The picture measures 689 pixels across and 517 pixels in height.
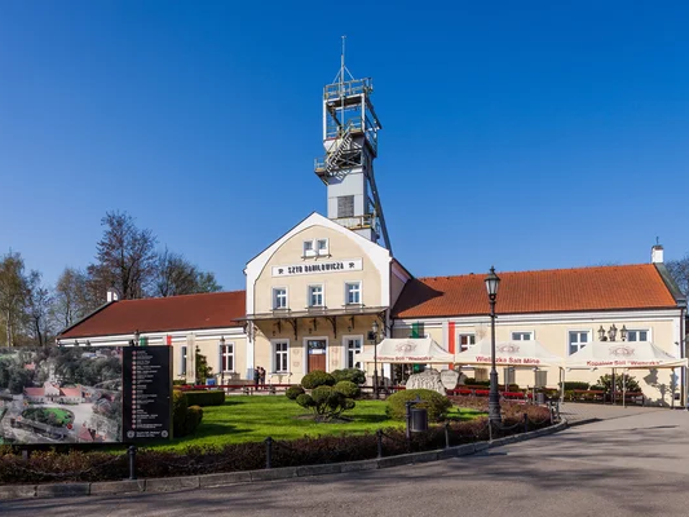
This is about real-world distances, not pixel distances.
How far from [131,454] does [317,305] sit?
2539 centimetres

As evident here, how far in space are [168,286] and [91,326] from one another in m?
18.0

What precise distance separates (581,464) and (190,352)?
31130 millimetres

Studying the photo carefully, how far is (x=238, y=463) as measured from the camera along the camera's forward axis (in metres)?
11.0

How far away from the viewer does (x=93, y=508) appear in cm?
902

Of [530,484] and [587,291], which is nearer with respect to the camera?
[530,484]

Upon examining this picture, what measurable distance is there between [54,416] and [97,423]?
82 centimetres

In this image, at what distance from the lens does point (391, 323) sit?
3457 cm

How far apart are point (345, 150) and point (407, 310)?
15.5 metres

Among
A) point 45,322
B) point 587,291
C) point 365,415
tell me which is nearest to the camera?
point 365,415

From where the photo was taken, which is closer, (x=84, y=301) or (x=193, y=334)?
(x=193, y=334)

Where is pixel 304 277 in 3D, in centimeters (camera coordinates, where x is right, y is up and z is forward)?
(-239, -112, 3635)

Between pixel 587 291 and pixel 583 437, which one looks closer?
pixel 583 437

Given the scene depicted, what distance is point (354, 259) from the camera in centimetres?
3550

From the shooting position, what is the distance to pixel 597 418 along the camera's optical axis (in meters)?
20.9

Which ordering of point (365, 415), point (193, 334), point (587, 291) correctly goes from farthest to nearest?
point (193, 334) > point (587, 291) > point (365, 415)

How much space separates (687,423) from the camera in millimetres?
19603

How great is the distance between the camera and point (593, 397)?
28.5 meters

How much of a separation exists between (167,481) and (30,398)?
12.1 ft

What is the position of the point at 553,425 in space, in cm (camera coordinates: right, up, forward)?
(617, -493, 1770)

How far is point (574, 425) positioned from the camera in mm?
18781

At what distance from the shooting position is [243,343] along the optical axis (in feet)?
124

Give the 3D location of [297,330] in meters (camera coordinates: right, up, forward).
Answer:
(-2.77, -4.28, 36.17)
